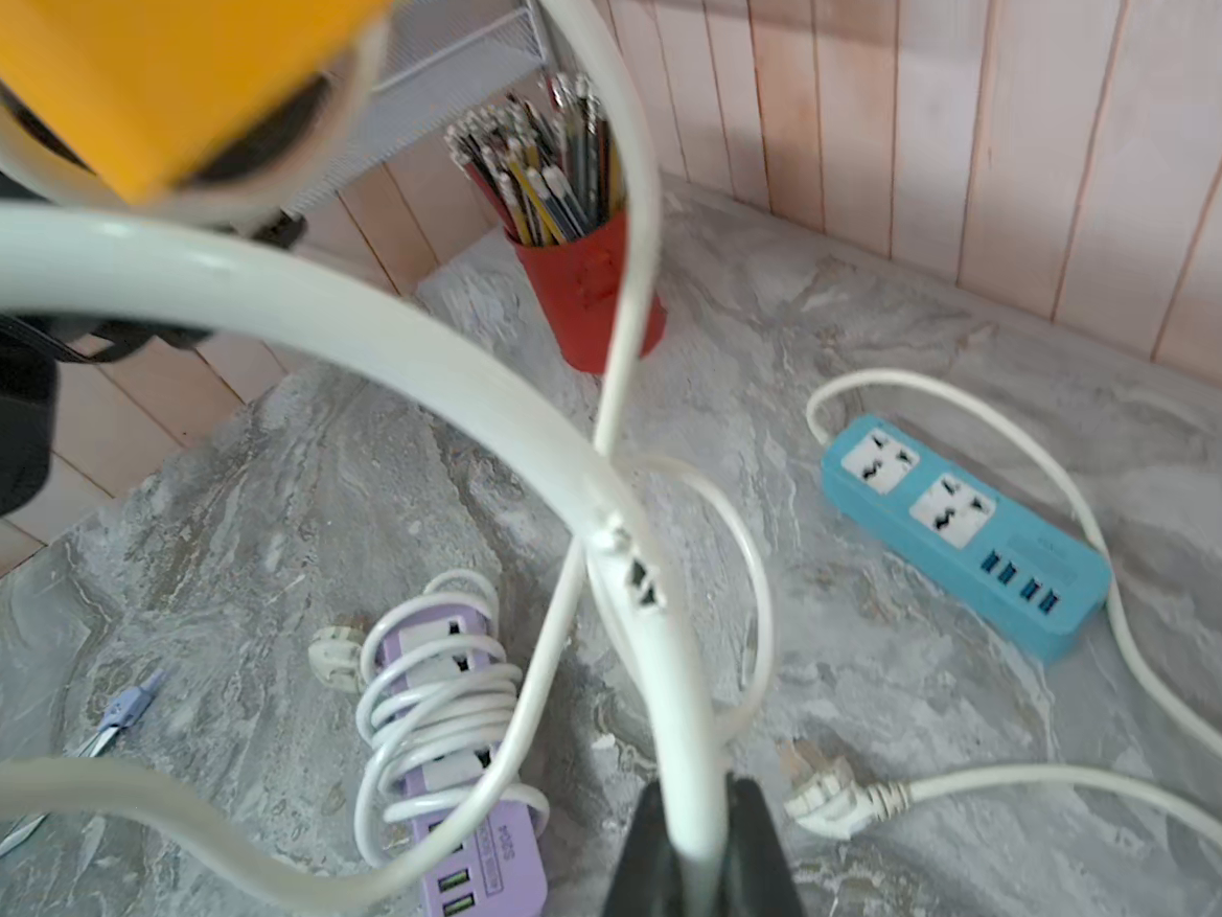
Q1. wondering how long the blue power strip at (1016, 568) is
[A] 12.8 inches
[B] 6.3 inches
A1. B

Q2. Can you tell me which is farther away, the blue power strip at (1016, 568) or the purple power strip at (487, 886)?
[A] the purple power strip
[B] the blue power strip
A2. B

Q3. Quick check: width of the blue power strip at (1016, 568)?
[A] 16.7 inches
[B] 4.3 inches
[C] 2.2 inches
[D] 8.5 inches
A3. C

